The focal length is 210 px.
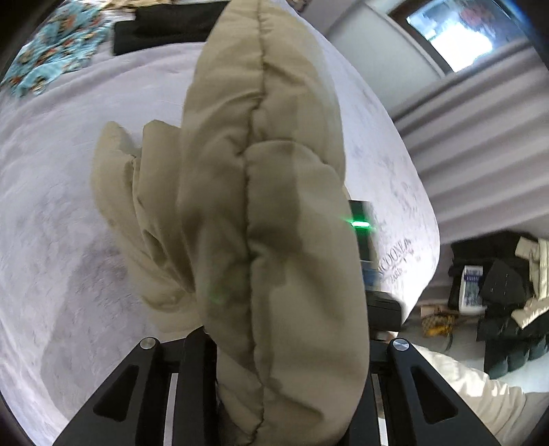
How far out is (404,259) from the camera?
49.0 centimetres

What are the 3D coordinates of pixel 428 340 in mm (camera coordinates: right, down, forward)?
(926, 642, 931)

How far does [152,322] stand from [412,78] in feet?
4.67

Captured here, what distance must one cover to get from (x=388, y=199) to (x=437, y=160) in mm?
712

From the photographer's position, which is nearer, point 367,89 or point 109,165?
point 109,165

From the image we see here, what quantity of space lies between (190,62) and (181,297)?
49.3 cm

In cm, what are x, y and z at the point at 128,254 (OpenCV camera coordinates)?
(-19.0, 2.5, 22.4)

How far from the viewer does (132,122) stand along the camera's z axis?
270mm

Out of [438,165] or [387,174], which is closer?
[387,174]

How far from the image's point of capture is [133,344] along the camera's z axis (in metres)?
0.20

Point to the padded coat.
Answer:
(275, 213)

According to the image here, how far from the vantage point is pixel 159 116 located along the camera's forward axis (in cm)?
29.6

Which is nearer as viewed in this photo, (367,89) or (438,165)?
(367,89)

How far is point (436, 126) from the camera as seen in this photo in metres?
0.76

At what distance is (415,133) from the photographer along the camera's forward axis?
0.89 meters

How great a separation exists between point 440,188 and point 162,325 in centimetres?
128.2

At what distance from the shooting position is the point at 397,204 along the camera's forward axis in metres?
0.53

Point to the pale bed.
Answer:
(55,213)

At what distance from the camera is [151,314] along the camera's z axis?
8.83 inches
